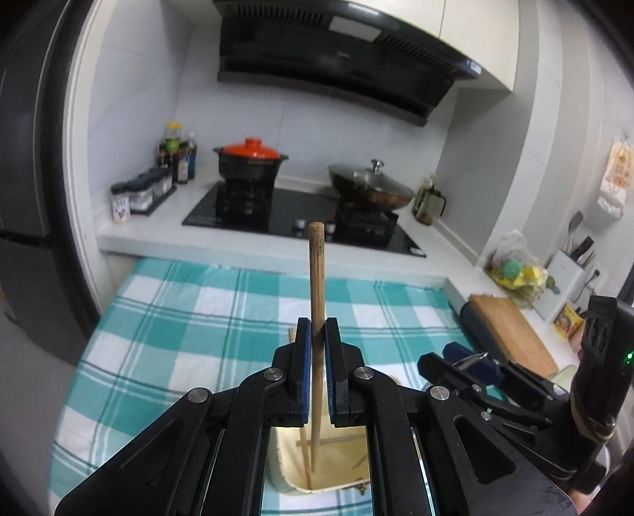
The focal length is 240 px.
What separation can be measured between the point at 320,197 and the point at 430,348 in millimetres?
736

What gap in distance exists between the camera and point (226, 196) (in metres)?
0.715

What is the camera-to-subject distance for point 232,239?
0.587 metres

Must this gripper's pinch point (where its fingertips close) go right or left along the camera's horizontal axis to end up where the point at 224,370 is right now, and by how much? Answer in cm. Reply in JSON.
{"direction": "left", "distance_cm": 14.6}

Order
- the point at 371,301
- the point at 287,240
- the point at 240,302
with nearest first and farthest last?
the point at 240,302
the point at 371,301
the point at 287,240

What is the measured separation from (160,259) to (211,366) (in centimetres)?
33.0

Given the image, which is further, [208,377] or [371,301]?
[371,301]

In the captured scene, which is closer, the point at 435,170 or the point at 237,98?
the point at 237,98

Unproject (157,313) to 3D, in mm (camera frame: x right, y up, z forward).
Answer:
(-309, -100, 401)

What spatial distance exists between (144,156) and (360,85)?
829mm

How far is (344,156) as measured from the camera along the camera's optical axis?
1.007m

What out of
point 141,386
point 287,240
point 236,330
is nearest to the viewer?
point 141,386

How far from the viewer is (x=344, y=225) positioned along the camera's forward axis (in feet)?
2.641

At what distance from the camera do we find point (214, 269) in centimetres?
54.8

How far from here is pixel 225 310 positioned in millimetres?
460

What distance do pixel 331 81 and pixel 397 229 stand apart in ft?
2.072

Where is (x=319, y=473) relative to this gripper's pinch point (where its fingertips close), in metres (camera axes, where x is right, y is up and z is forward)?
(0.006, -0.242, 0.103)

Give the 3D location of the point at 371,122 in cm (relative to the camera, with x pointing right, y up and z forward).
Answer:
(24.9, 61.3, 92.6)

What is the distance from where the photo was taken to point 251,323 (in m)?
0.450

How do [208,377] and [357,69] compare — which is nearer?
[208,377]

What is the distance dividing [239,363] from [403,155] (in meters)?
1.080

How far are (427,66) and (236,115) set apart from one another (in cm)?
78.7

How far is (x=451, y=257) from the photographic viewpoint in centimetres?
81.9

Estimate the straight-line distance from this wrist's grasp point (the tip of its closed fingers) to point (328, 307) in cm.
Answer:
41.4

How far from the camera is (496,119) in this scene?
0.641 meters

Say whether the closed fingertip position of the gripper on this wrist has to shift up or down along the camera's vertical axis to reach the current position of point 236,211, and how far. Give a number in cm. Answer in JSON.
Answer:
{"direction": "up", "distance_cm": 19.1}

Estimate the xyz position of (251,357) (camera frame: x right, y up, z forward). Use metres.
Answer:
(-0.108, -0.161, 0.387)
